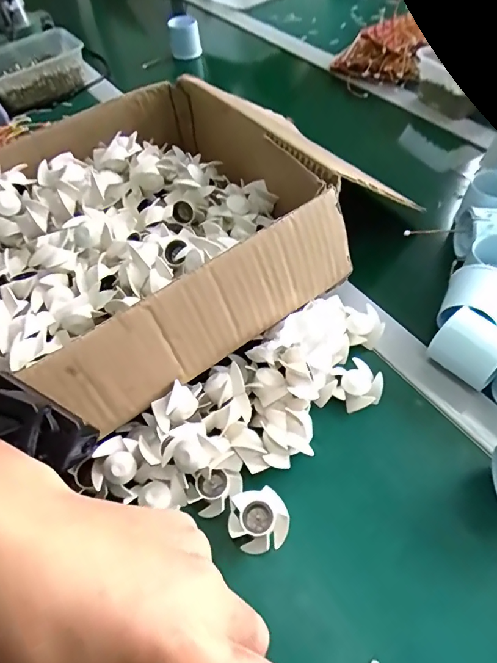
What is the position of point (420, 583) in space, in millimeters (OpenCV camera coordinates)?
(117, 172, 301)

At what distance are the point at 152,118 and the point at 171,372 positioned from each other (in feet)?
1.144

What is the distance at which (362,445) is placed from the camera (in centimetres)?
36.4

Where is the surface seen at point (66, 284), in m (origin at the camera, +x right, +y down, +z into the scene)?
(-0.157, -0.040, 0.380)

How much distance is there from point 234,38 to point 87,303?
1034mm

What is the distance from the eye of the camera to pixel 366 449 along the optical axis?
0.363 m

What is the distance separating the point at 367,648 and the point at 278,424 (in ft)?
0.501

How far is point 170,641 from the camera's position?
0.162 metres

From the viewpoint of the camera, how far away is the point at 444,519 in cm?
32.6

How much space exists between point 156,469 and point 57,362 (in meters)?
0.115

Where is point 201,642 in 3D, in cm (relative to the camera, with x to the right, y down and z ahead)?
(-1.7, 11.6, 16.5)

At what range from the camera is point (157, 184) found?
472 millimetres

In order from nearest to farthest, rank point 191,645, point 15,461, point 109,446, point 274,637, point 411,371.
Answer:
point 191,645 < point 15,461 < point 274,637 < point 109,446 < point 411,371

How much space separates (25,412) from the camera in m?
0.235

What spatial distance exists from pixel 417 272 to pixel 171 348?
330 mm

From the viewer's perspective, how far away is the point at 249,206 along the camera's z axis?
443 millimetres

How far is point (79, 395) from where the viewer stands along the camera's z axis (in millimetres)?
309

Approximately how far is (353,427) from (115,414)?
0.638 ft

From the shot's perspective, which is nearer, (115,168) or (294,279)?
(294,279)

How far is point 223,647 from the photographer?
6.68 inches

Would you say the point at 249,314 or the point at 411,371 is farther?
the point at 411,371

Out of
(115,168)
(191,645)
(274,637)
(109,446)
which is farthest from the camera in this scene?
(115,168)

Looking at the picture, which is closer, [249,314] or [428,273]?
[249,314]
